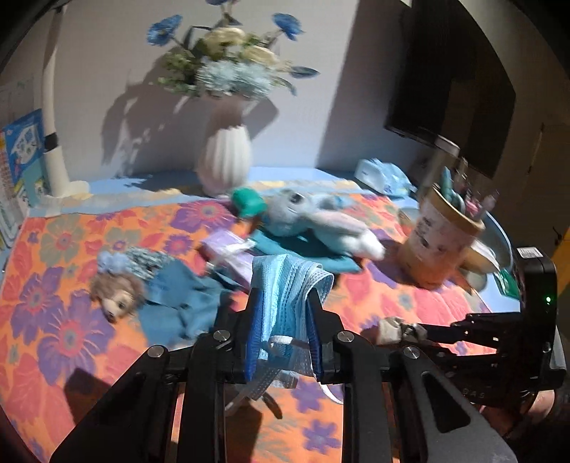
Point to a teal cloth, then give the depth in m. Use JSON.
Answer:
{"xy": [306, 249], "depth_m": 0.273}

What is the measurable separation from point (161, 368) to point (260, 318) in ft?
0.173

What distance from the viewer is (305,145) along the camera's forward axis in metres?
0.486

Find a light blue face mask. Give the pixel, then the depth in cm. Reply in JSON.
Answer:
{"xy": [289, 285], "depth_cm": 11.5}

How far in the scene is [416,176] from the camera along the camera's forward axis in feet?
2.031

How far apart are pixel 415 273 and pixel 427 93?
1.452 feet

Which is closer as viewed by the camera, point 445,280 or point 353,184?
point 445,280

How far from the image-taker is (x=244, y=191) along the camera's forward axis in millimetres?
306

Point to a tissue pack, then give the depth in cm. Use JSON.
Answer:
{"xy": [385, 176], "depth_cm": 44.8}

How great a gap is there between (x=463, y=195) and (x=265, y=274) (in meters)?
0.290

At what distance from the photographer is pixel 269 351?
10.4cm

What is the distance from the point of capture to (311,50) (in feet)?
1.077

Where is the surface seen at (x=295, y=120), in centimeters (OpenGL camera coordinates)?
(2.9, 26.1, -43.6)

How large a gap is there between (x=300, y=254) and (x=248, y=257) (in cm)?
6.7

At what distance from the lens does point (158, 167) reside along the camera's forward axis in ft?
1.315

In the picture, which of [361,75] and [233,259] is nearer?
[233,259]

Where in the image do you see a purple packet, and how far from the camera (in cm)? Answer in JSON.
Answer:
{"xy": [228, 253], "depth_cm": 22.3}

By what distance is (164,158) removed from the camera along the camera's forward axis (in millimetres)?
393

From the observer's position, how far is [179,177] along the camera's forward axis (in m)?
0.393

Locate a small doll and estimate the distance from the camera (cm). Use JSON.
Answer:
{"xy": [118, 292], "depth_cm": 14.7}

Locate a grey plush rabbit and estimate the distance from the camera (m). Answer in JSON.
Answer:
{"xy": [314, 221], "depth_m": 0.236}

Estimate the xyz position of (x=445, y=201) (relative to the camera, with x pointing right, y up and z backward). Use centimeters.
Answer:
(19.5, 4.4, -20.6)

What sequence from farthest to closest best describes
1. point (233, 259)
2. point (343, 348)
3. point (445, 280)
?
point (445, 280) > point (233, 259) > point (343, 348)
